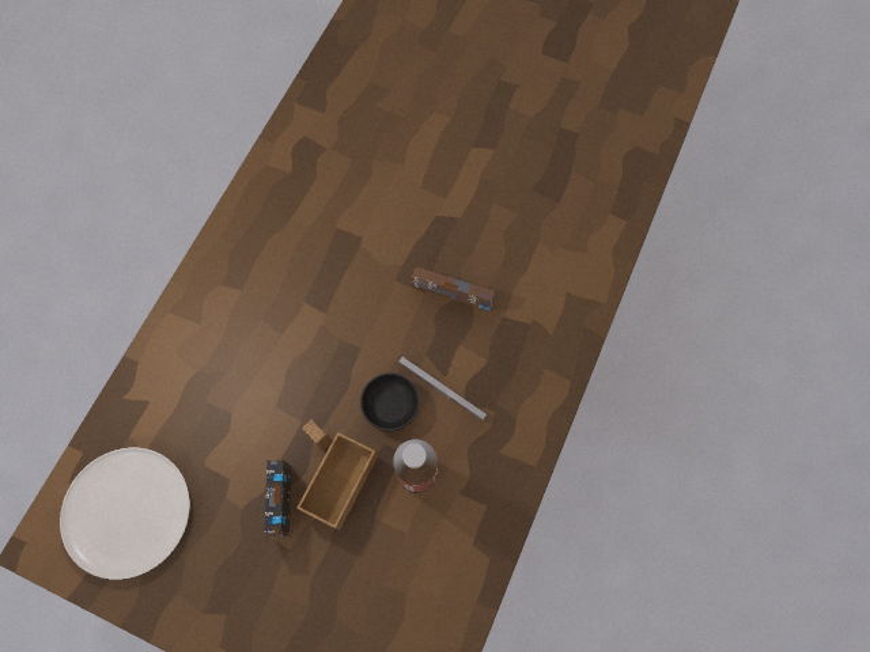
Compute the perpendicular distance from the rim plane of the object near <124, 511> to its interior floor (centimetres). 1.4
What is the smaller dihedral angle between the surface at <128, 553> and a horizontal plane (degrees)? 1
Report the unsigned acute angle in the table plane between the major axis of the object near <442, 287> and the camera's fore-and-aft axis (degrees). 72
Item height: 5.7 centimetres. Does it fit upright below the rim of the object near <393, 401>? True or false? False
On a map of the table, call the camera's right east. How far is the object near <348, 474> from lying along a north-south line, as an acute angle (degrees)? 26
